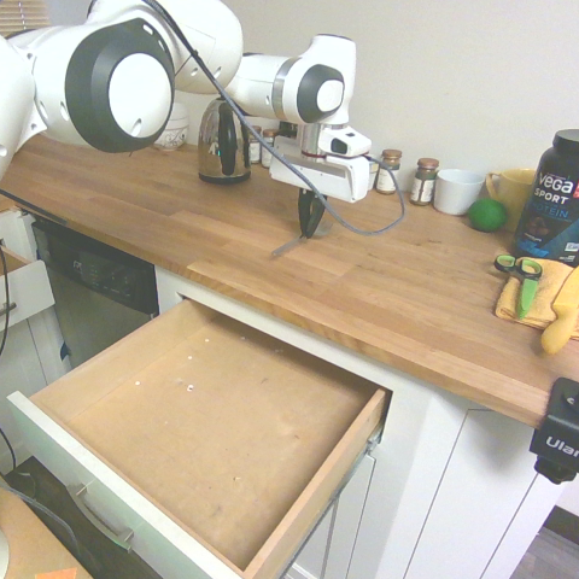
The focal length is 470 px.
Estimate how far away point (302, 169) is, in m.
0.864
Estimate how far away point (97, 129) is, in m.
0.401
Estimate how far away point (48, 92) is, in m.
0.409
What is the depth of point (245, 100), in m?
0.755
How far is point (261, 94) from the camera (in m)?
0.729
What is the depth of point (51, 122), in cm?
43.4
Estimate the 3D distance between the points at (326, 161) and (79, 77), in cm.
53.4
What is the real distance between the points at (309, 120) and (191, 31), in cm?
28.9
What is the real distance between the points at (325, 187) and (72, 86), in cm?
54.9
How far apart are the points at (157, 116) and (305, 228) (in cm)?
54.4
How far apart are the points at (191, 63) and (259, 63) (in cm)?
26.5
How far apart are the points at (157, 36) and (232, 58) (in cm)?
14.5
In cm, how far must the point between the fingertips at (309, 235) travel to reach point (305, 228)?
2.1
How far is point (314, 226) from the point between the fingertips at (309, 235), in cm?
2.9
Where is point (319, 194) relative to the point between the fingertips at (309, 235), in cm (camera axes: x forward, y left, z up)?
-6.3, -0.6, 6.8
